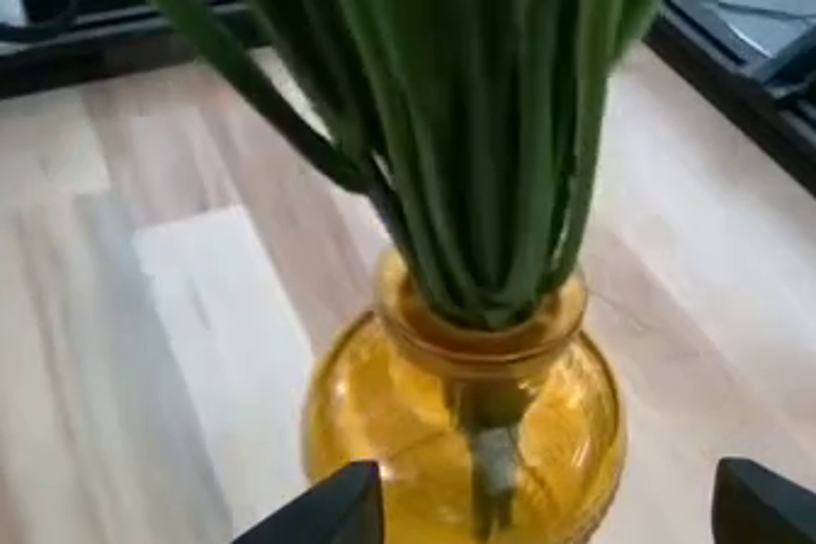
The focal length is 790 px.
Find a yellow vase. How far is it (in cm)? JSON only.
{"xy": [467, 469], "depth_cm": 14.0}
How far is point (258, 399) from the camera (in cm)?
26.2
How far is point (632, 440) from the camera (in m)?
0.263
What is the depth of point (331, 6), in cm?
7.8
